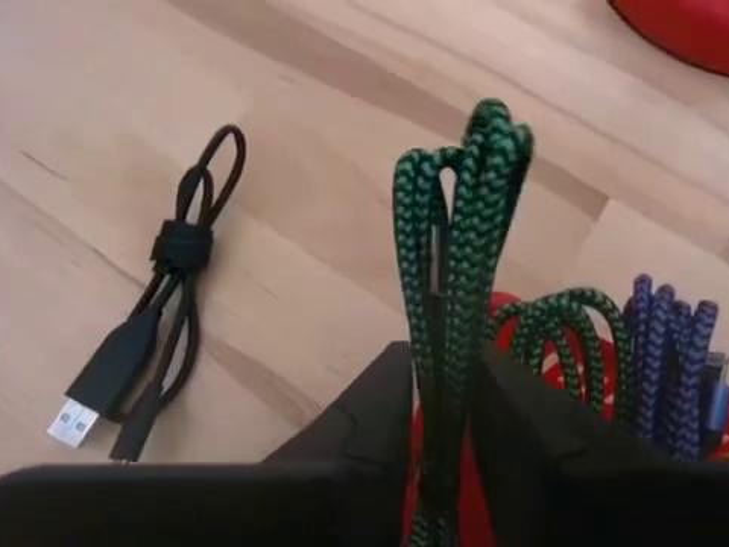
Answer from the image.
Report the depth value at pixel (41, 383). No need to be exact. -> Estimated at 7 inches.
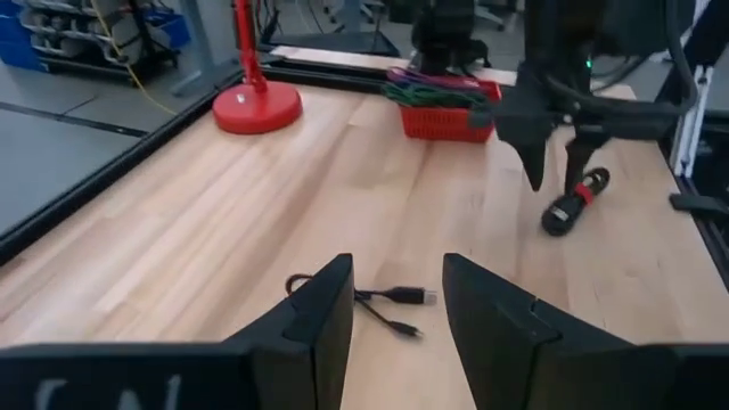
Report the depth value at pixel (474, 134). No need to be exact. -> Estimated at 22 inches.
